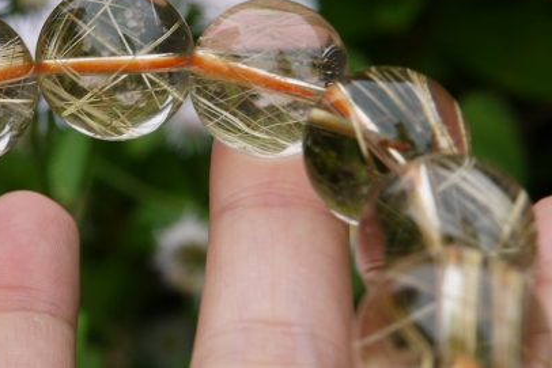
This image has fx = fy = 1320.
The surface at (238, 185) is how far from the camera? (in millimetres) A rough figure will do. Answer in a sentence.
It's about 177 mm away.
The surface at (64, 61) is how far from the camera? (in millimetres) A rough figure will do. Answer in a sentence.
It's about 164 mm away.
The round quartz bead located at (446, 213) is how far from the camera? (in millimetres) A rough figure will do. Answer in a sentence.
It's about 144 mm away.
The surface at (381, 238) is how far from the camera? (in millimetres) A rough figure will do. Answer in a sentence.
It's about 146 mm away.
